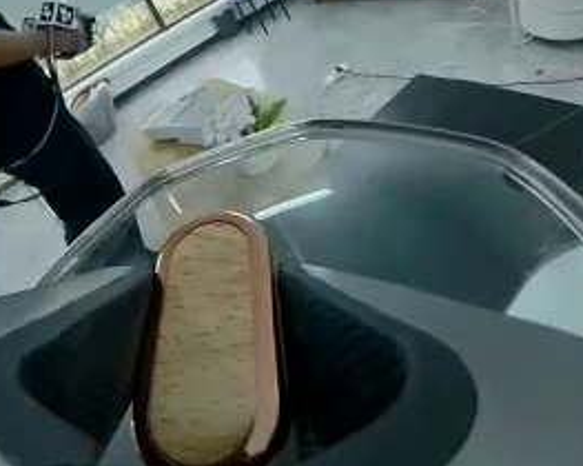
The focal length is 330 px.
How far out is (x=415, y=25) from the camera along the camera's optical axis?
1897mm

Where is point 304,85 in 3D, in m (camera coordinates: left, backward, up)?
(-0.106, -1.924, 0.879)

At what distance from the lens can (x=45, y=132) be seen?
64.4 cm

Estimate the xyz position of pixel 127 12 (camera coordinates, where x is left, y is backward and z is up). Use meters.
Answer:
(1.701, -2.687, 2.242)

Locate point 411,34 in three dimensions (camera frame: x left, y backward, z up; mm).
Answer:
(-813, -1849, 1171)

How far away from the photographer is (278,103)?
2.387 feet

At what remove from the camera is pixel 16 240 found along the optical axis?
1.925m

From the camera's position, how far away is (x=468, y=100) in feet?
0.929

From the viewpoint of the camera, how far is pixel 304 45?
2.297 metres

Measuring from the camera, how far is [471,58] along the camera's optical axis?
58.95 inches

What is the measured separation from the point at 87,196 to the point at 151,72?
2899 mm

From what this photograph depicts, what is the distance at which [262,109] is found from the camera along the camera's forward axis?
0.750 m

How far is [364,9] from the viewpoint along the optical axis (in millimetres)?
2346
